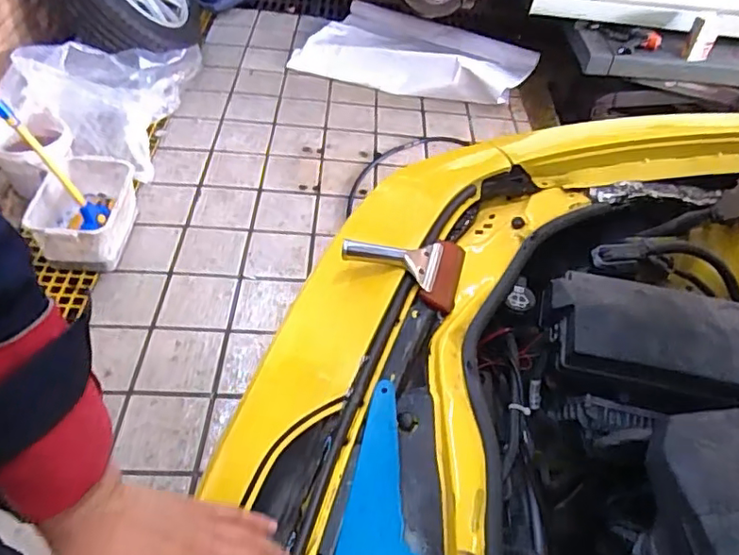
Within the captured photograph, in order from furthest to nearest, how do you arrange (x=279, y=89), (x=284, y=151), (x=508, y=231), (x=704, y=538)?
(x=279, y=89), (x=284, y=151), (x=508, y=231), (x=704, y=538)

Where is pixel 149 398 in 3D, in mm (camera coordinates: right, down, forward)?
(-579, 320, 1575)

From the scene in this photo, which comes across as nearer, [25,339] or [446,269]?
[25,339]

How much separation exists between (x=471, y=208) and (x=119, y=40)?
221.1cm

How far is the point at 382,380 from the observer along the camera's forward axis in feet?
2.23

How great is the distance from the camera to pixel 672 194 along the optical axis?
35.70 inches

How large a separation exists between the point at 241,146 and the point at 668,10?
1899 mm

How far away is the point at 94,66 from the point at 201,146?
1.840ft

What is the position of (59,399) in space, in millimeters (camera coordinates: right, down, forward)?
(-219, 86, 427)

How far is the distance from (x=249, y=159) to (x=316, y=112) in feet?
1.50

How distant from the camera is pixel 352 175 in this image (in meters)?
2.33

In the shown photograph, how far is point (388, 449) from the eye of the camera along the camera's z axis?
24.99 inches

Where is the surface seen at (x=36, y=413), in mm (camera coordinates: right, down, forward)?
(-230, 94, 419)

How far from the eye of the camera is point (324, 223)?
2.10 metres

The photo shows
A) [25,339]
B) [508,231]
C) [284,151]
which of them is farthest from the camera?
[284,151]

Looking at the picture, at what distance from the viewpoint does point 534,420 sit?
86.7cm

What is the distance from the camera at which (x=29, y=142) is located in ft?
5.97

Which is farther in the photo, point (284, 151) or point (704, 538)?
point (284, 151)

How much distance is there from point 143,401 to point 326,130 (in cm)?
139.0

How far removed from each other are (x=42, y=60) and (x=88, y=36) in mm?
318

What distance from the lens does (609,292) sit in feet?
2.53

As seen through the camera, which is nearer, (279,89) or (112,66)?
(112,66)

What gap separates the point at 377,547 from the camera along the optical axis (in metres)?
0.56
